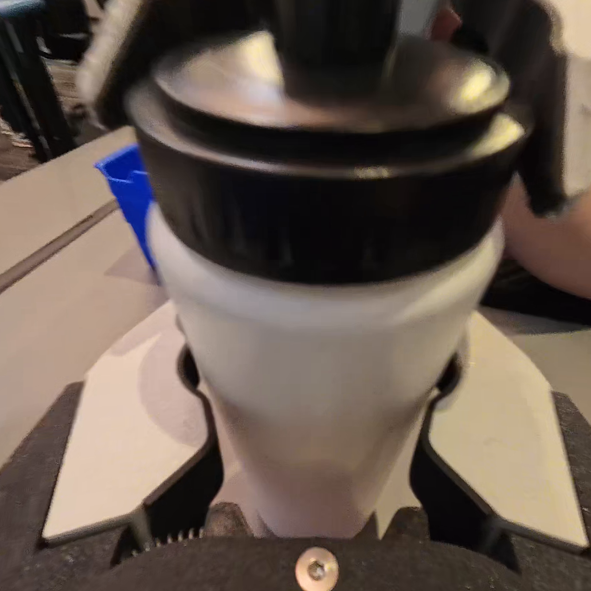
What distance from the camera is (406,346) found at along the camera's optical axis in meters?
0.059

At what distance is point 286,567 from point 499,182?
6.1 cm

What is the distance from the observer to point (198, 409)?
79 mm

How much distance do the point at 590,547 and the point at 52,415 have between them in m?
0.103

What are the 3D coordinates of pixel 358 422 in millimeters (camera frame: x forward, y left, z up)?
(77, -14, -28)

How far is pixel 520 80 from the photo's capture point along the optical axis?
6.6 cm

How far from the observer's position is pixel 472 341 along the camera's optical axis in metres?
0.098

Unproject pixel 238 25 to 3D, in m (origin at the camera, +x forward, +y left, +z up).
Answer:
(0.087, 0.012, 0.061)

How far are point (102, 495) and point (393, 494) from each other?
0.612 ft

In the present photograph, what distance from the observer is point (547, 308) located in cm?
31.5

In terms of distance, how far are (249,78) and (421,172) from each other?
2.7 centimetres

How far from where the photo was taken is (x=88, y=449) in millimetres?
71

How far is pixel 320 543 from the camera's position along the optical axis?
5.0 centimetres

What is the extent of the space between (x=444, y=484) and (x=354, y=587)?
1.10 inches

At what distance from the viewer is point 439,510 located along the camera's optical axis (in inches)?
2.61

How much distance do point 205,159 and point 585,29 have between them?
64mm

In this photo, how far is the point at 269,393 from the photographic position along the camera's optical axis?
72mm

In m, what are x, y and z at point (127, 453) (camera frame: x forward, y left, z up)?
(0.070, 0.032, -0.031)
